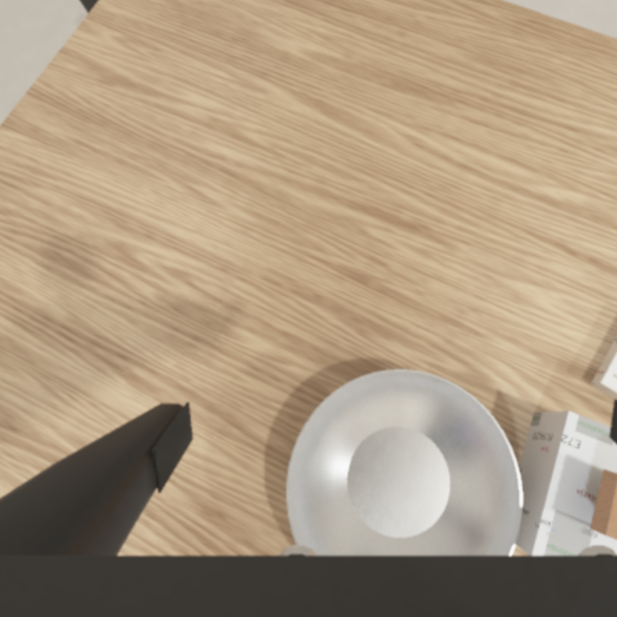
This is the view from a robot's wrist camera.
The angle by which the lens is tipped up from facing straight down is 15 deg.
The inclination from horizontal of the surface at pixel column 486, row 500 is 41 deg.
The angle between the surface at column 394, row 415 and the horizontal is 33 deg.
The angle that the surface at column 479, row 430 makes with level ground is 49 deg.
